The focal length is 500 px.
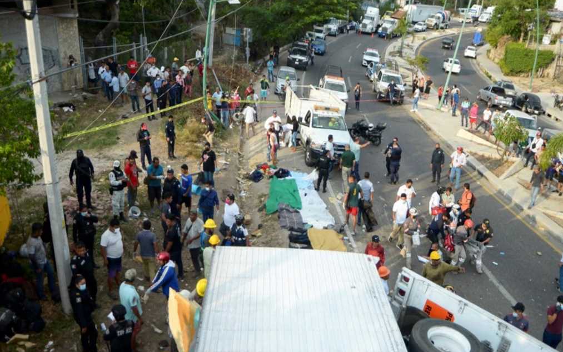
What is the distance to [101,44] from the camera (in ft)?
90.5

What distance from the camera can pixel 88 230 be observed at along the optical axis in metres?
9.79

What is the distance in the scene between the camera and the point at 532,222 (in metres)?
14.8

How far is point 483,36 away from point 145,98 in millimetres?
59347

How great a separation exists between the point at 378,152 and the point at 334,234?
9393 millimetres

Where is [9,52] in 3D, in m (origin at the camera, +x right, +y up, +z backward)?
(-4.68, 2.13, -8.77)

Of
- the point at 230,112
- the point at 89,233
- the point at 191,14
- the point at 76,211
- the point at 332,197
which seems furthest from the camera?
the point at 191,14

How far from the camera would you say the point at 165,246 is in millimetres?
9956

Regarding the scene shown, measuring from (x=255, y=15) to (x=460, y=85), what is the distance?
1696cm

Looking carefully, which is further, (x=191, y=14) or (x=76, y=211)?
(x=191, y=14)

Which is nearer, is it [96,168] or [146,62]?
[96,168]

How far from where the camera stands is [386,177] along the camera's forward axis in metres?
17.3

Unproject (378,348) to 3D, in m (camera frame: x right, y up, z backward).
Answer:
(1.02, -1.81, -5.16)

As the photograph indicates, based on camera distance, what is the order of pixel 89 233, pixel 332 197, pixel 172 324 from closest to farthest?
pixel 172 324
pixel 89 233
pixel 332 197

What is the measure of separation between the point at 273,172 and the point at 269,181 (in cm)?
45

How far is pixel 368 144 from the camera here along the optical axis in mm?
20562

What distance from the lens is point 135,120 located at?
19888 mm

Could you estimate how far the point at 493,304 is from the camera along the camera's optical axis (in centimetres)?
1040

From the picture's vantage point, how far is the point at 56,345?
8364 millimetres

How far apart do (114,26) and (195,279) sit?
22.0 metres

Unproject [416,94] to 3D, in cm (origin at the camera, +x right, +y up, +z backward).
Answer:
(743, 449, -2701)

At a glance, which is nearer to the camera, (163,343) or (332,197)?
(163,343)

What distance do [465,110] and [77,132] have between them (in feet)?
59.3
